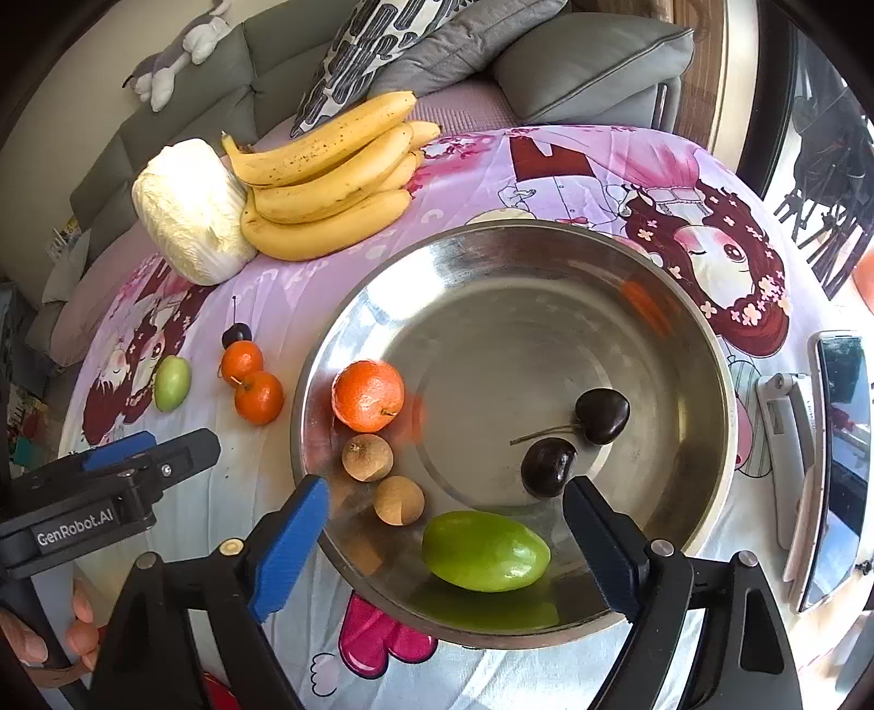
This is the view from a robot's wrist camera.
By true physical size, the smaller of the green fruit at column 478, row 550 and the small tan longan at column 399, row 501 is the small tan longan.
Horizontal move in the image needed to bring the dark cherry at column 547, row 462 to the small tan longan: left.
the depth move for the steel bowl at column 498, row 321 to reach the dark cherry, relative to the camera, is closer
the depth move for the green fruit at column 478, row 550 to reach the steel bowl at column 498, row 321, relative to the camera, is farther
